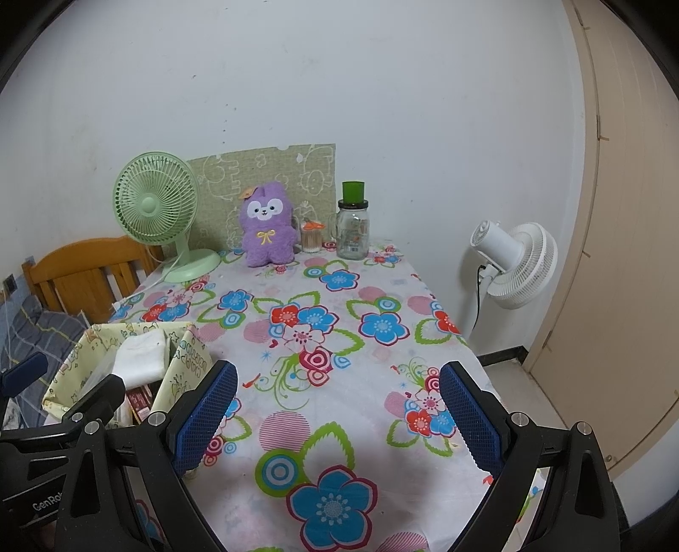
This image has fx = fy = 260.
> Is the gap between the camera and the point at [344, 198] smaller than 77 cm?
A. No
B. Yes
B.
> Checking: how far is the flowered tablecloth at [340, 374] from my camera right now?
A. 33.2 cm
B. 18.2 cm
A.
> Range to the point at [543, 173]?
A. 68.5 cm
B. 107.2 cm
A.
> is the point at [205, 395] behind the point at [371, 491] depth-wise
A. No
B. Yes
A.
